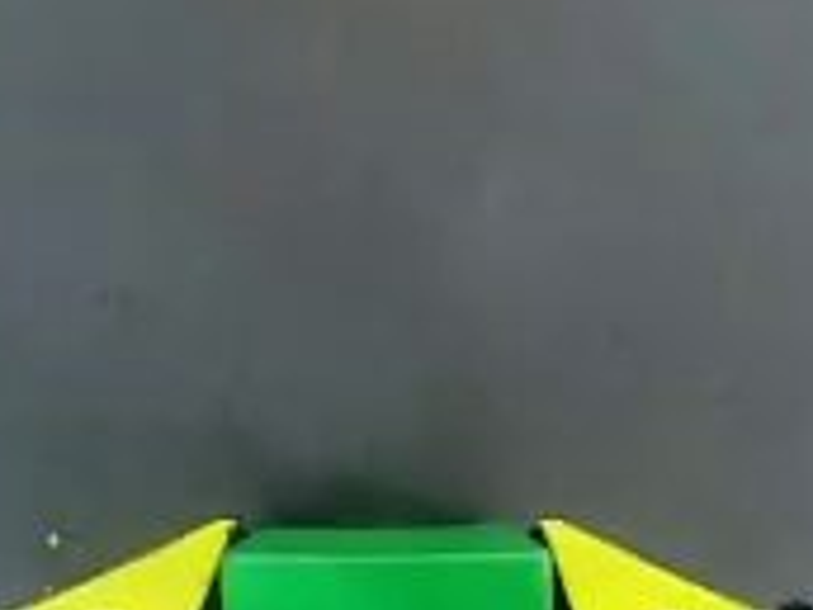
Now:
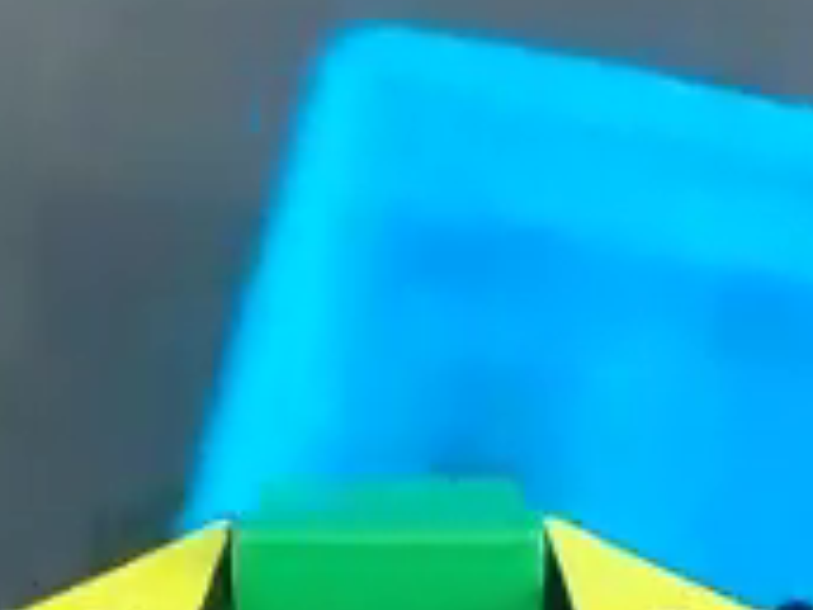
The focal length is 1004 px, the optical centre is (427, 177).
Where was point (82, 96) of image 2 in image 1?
out of view
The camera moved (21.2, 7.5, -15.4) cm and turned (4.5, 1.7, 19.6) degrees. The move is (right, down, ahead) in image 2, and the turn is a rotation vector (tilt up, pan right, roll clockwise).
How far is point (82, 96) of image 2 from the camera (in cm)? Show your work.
Match in image 1: out of view, so can't triangulate
Depth ≈ 25.6 cm
